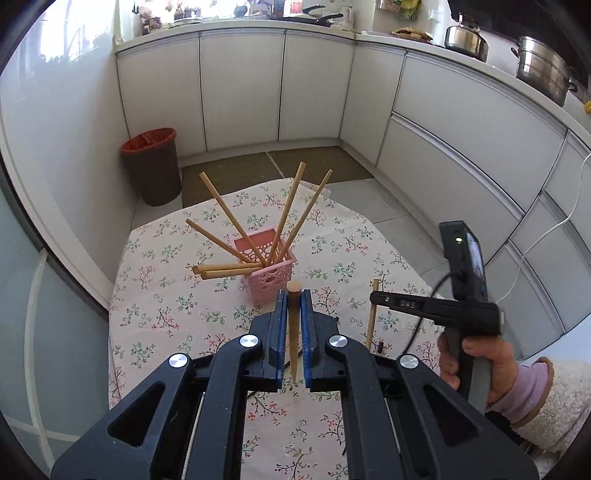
Input: Find the depth of the surface at (261, 406). Answer in cm.
Output: approximately 26.3 cm
Input: I want the one farther from the camera, the surface at (198, 388) or the surface at (258, 114).
Output: the surface at (258, 114)
Input: Range to the surface at (282, 92) (cm)?
Output: approximately 100.4 cm
Input: Could you figure out which of the surface at (347, 320) and the surface at (388, 249) is farther away?
Output: the surface at (388, 249)
Input: Need depth of the surface at (284, 421) from the camera. Answer in cm.
Output: approximately 24.9 cm
Input: The surface at (282, 92) to the surface at (388, 249), how far (cm)?
Output: approximately 98.8 cm
